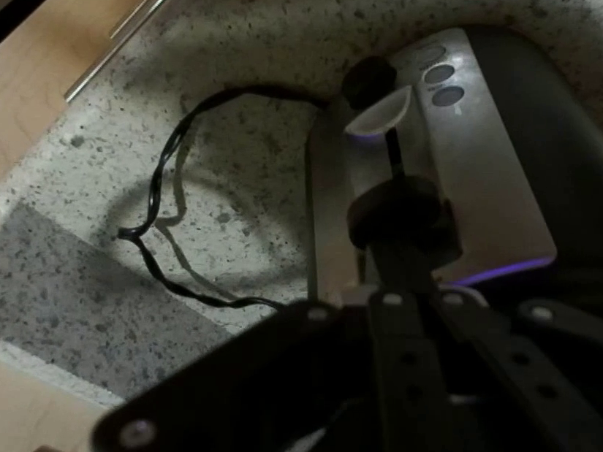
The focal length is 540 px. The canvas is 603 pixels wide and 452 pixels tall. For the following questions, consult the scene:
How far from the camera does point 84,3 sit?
590mm

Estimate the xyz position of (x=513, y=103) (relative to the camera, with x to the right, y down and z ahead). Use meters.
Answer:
(0.088, -0.051, 0.224)

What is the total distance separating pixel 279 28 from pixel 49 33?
0.34m

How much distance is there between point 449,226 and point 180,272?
28.6cm

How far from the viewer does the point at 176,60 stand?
12.16 inches

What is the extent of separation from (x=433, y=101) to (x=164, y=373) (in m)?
0.28

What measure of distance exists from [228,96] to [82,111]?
0.10 m

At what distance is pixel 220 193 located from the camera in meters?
0.38

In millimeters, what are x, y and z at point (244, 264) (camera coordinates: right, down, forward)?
(-45, 31, 424)

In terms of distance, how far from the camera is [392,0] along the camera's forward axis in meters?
0.29

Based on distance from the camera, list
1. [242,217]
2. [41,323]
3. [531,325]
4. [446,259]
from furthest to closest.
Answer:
[242,217], [41,323], [446,259], [531,325]

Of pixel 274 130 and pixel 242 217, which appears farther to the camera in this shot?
pixel 242 217

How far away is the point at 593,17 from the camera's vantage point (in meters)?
0.29

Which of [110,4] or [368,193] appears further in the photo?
[110,4]

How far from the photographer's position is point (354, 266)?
0.21 m

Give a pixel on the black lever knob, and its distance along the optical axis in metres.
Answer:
(370, 82), 0.267 metres

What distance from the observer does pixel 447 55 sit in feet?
0.84

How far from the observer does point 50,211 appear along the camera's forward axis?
38.7cm
